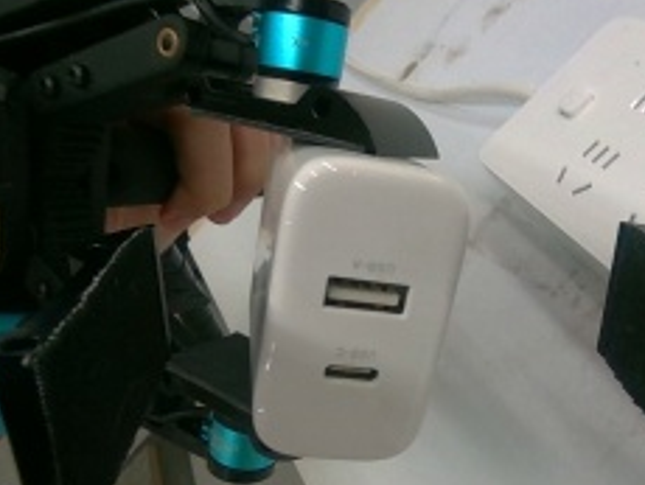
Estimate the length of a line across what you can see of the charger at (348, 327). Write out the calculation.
Real span ≈ 4.6 cm
Edges: (328, 455), (375, 159)
Apparent span = sqrt((375 - 328)^2 + (455 - 159)^2) = 300 px
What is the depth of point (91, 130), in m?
0.15
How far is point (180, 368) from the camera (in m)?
0.12
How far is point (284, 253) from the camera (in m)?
0.09
